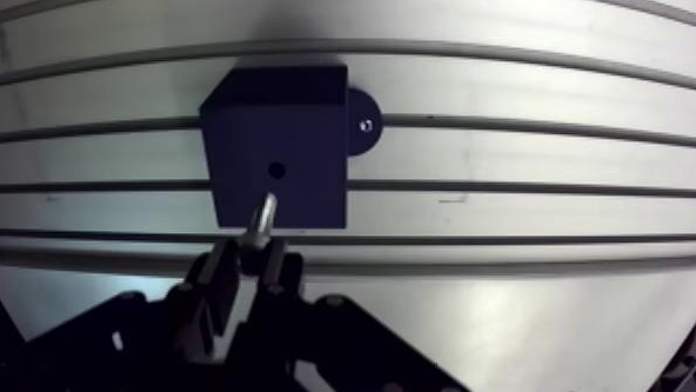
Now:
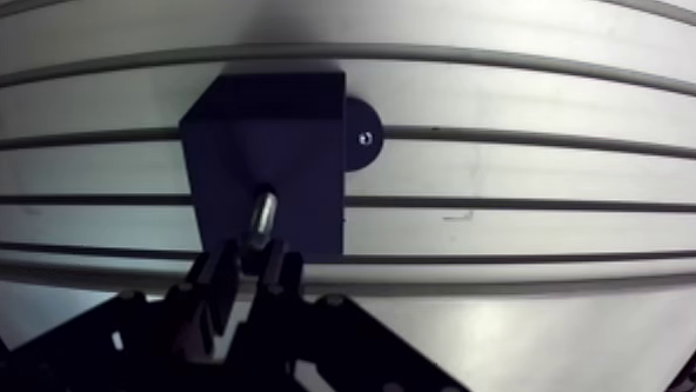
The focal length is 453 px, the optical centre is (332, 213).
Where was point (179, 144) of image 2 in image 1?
[198, 132]
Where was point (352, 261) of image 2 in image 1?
[353, 243]
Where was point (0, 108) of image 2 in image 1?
[23, 101]
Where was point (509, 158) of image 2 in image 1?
[499, 144]
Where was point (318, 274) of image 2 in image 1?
[321, 256]
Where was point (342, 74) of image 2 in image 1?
[344, 67]
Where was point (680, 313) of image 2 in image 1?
[671, 296]
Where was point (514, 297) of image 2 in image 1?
[508, 277]
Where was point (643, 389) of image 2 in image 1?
[638, 372]
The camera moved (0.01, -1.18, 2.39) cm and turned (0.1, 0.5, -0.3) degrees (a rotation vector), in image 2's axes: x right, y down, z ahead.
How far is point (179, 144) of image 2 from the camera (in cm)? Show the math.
Match in image 1: (198, 132)
Lens distortion: too large to triangulate
Depth by eye: about 27.5 cm
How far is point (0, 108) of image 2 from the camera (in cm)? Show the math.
Match in image 1: (23, 101)
Lens distortion: too large to triangulate
Depth by eye: about 25.7 cm
